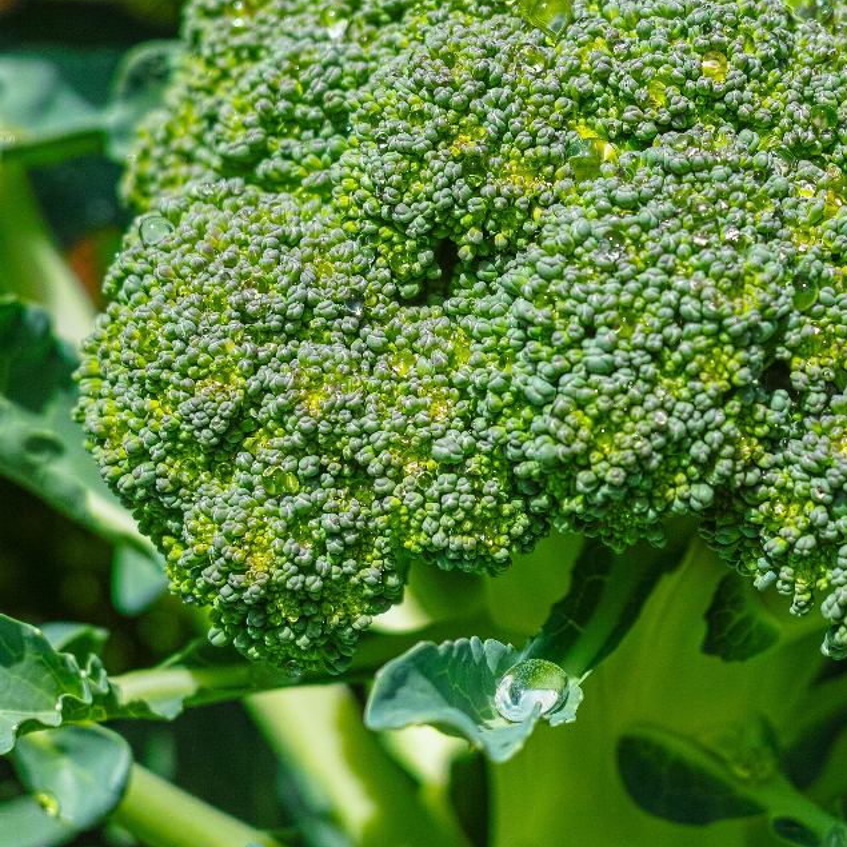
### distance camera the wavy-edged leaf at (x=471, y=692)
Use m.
0.269 m

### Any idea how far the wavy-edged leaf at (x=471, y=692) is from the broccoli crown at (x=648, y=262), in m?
0.059 m

